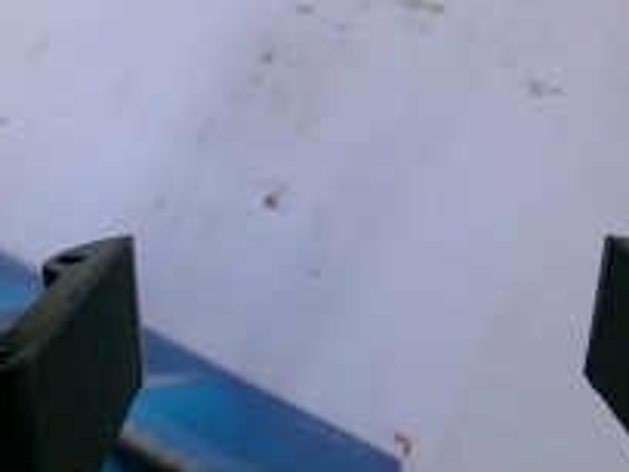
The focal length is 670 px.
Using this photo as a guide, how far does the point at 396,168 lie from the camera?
1.112 ft

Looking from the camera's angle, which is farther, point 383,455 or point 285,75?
point 285,75

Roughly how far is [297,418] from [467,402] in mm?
84

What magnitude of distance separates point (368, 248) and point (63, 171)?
0.544 ft

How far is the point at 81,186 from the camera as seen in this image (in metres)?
0.352

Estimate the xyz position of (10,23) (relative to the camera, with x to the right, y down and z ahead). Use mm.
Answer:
(-166, -116, 368)

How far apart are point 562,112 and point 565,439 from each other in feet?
0.523

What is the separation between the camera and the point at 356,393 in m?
0.325

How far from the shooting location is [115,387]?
9.5 cm

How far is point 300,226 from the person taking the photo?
1.112ft

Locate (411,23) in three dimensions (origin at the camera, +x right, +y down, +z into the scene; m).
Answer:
(0.050, -0.109, 0.349)

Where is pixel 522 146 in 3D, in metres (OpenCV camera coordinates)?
(0.103, -0.044, 0.335)

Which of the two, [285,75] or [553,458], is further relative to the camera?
[285,75]

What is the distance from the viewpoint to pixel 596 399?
1.037 ft

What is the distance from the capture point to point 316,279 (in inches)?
13.17

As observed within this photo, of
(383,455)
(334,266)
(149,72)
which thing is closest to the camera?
(383,455)

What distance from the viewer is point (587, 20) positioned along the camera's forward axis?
0.342 meters

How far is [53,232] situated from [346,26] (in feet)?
0.613

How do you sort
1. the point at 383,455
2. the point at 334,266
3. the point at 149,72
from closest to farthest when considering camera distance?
the point at 383,455
the point at 334,266
the point at 149,72

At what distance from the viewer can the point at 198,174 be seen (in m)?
0.347

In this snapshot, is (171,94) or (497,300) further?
(171,94)

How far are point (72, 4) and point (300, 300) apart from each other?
204 mm

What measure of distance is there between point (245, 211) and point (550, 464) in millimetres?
193
